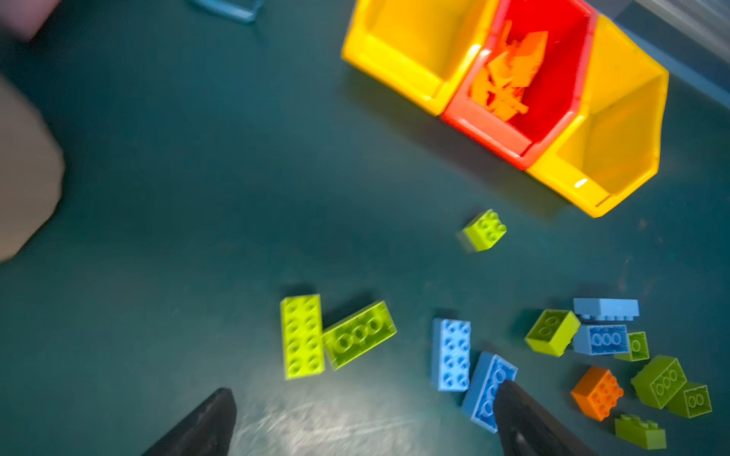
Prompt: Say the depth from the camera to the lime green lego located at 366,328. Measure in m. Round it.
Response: Close to 0.24 m.

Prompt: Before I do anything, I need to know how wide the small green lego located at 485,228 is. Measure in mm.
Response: Probably around 41 mm.

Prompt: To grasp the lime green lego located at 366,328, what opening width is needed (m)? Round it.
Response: Around 0.03 m across.

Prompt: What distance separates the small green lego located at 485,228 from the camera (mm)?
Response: It's about 283 mm away.

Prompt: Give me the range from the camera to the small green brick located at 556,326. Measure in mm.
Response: It's about 290 mm away.

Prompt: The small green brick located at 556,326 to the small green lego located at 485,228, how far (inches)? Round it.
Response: Somewhere around 5 in.

